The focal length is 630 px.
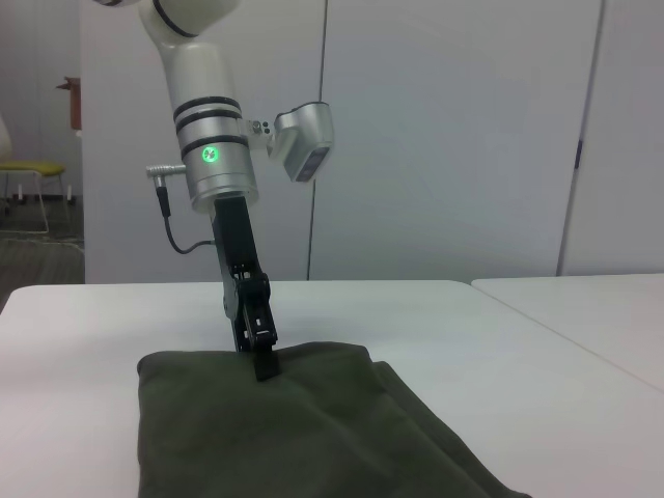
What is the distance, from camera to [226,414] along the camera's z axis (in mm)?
403

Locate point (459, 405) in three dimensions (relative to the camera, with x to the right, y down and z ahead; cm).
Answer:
(10.1, 12.8, 52.4)

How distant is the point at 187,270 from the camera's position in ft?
3.456

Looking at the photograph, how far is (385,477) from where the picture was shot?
1.171 feet

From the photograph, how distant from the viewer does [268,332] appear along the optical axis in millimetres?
469

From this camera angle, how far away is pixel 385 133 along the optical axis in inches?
38.16

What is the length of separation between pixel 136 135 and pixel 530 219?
63.3 cm

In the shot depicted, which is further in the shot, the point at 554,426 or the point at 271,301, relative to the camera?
the point at 271,301

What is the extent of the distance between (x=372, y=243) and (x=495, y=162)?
226 mm

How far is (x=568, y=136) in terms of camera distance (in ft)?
3.105

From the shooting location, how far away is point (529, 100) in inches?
36.84

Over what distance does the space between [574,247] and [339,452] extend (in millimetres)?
738

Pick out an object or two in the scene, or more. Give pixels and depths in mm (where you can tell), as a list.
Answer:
- yellow chair (31, 171)
- shirt (292, 425): 397 mm

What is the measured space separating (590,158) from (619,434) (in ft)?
1.859

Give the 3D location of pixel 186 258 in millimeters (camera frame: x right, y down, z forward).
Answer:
(-252, 12, 1049)

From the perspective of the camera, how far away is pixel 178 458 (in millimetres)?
366

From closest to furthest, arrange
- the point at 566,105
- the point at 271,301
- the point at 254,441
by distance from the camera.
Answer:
the point at 254,441, the point at 271,301, the point at 566,105

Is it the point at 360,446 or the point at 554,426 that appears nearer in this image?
the point at 360,446
